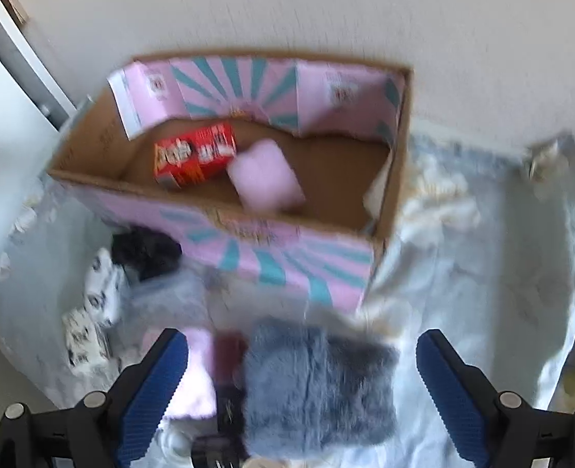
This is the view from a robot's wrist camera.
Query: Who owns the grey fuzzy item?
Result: Can't tell from the photo
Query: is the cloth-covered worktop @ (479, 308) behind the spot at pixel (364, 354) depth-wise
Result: yep
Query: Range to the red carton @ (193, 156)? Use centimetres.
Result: 29.0
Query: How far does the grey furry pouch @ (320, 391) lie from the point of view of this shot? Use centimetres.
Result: 17.0
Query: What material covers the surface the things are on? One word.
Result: Cloth
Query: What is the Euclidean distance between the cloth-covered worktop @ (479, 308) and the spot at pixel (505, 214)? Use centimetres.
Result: 9.7
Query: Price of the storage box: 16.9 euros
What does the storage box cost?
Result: 16.9 euros
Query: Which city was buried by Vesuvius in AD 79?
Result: Pompeii
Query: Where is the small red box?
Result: Inside the open cardboard box
